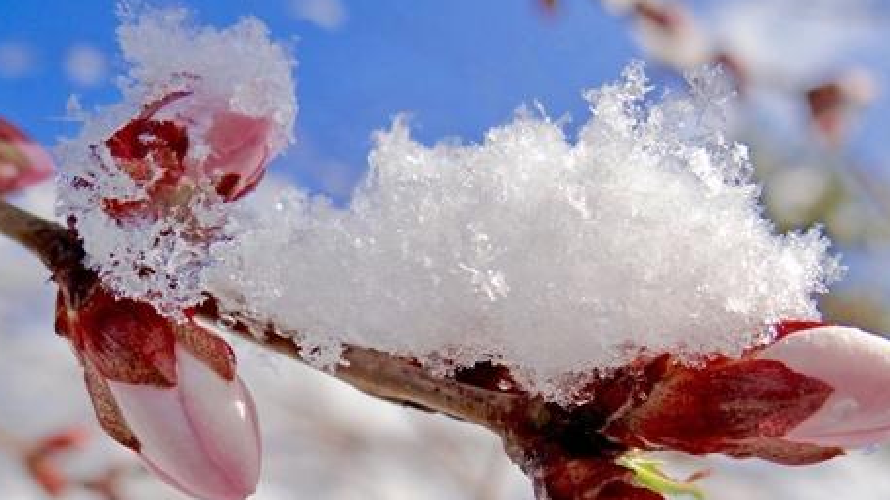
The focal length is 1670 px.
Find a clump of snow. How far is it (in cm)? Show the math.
Location: (460, 229)
Opposite edges: (67, 182), (836, 270)
Size in the image = sqrt((836 - 67)^2 + (270 - 182)^2) = 774 px
Physical size ≈ 4.1 cm
Depth = focal length * physical size / size in the image = 1670 * 4.1 / 774 = 8.8 cm
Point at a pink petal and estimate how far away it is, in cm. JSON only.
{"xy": [863, 385], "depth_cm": 8.4}
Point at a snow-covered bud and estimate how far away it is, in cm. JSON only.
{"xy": [787, 399], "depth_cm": 8.6}
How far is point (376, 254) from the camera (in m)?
0.090
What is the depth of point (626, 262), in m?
0.087
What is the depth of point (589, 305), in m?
0.087
